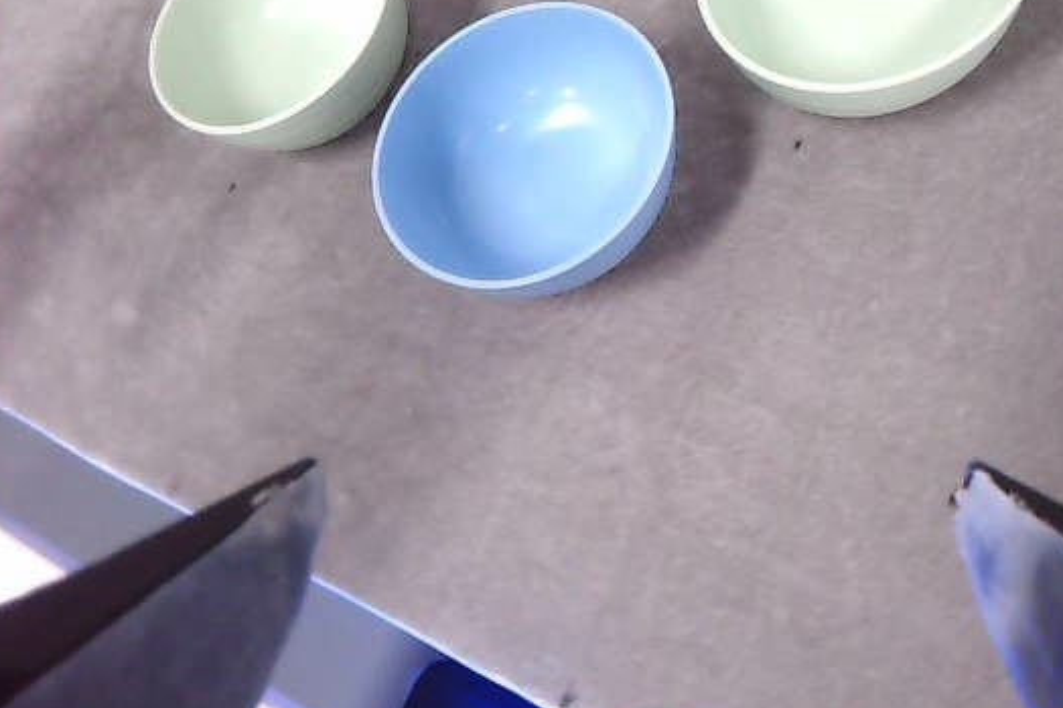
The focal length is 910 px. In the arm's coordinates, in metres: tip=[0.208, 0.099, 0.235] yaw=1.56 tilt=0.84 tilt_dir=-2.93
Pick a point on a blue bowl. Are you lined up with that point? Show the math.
Blue bowl: pixel (528, 147)
Going straight down, the gripper lands at: (791, 641)
Offset right in the image: about -0.110 m
Offset up in the image: about 0.225 m
Image right, in the arm's axes = (cos(yaw), sin(yaw)) = (cos(1.56), sin(1.56)) = (0.011, 1.000)
Image up, in the arm's axes = (-sin(yaw), cos(yaw)) = (-1.000, 0.011)
Move = offset right * image right + offset up * image up = -0.110 * (0.011, 1.000) + 0.225 * (-1.000, 0.011) = (-0.226, -0.108) m
New position = tip + move = (0.208, 0.099) + (-0.226, -0.108) = (-0.018, -0.009) m
Length of the move = sqrt((-0.226)^2 + (-0.108)^2) = 0.250 m
Lined up (within 0.02 m)? 0.250 >= 0.02, so no
